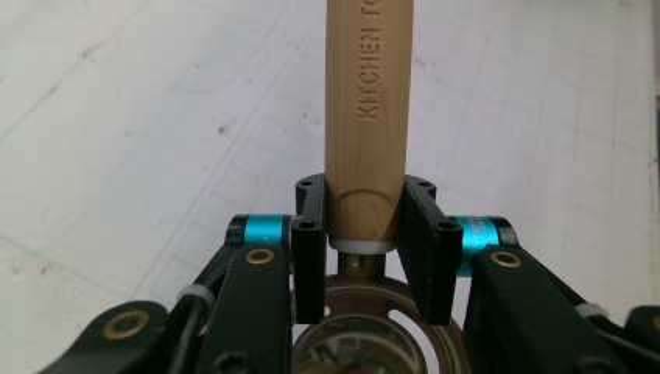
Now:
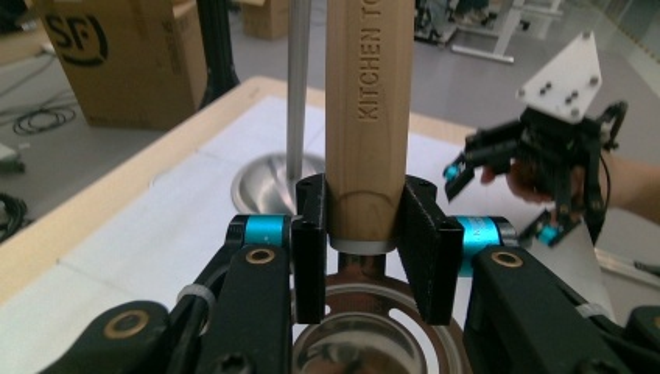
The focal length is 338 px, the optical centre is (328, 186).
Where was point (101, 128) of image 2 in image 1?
out of view
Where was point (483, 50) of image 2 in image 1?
out of view
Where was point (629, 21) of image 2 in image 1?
out of view
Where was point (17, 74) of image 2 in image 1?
out of view
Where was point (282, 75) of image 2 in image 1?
out of view
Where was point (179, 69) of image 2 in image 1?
out of view
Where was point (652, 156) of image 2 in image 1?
out of view
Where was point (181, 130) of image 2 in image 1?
out of view
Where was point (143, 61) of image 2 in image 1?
out of view
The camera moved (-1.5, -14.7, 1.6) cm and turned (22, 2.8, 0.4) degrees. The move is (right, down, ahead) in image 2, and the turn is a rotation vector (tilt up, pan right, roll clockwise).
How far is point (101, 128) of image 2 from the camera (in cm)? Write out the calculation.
In image 1: out of view, so can't triangulate
Depth ≈ 167.7 cm
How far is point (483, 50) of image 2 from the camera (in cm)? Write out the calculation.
In image 1: out of view, so can't triangulate
Depth ≈ 291.5 cm
